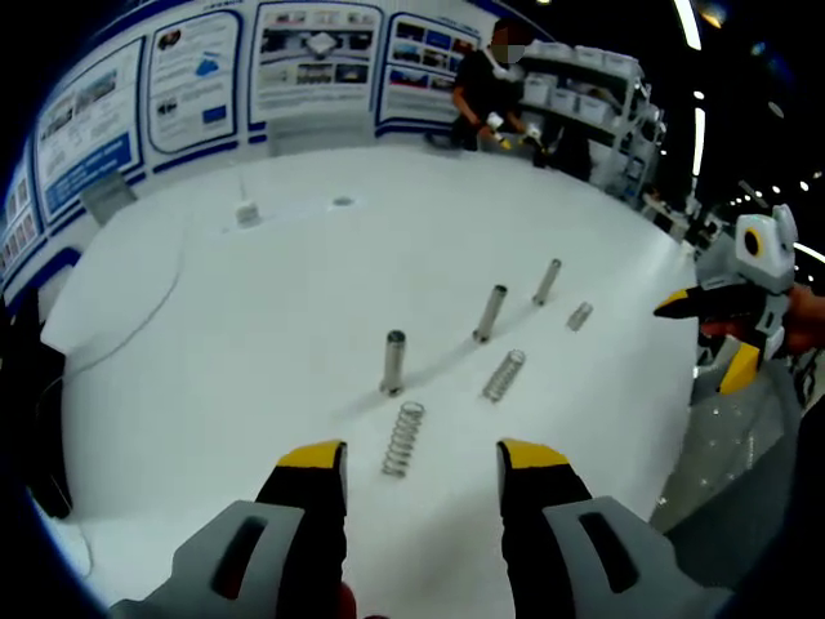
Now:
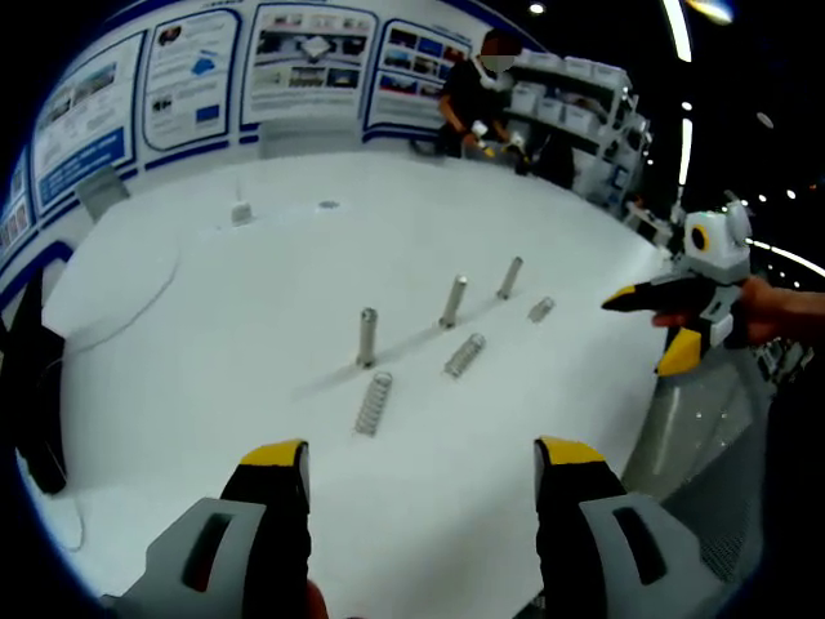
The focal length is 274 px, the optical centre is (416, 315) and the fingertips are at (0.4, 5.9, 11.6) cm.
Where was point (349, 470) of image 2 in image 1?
[377, 518]
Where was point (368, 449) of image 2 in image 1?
[396, 494]
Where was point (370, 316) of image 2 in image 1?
[397, 340]
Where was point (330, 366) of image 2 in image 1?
[353, 392]
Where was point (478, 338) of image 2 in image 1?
[518, 354]
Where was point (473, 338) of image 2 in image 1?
[512, 355]
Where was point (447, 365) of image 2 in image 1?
[486, 388]
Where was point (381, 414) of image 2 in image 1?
[411, 451]
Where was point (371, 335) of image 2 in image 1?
[399, 360]
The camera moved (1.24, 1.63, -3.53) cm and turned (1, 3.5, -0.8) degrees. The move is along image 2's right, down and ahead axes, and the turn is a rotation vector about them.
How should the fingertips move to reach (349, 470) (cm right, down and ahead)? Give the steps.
Same point in image 1: (377, 518)
Lens distortion: too large to triangulate
Depth ≈ 16.1 cm
Right of the camera ≈ -4.5 cm
Down from the camera ≈ 10.5 cm
From the fingertips = (right, down, depth) - fingertips = (-4.5, 10.5, 16.1) - (0.4, 5.9, 11.6) = (-4.9, 4.6, 4.5) cm
Between the fingers? no
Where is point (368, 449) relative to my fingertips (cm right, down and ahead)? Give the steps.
Same point in image 1: (396, 494)
Lens distortion: too large to triangulate
Depth ≈ 17.5 cm
Right of the camera ≈ -3.4 cm
Down from the camera ≈ 9.5 cm
From the fingertips = (right, down, depth) - fingertips = (-3.4, 9.5, 17.5) - (0.4, 5.9, 11.6) = (-3.8, 3.6, 5.9) cm
Between the fingers? no
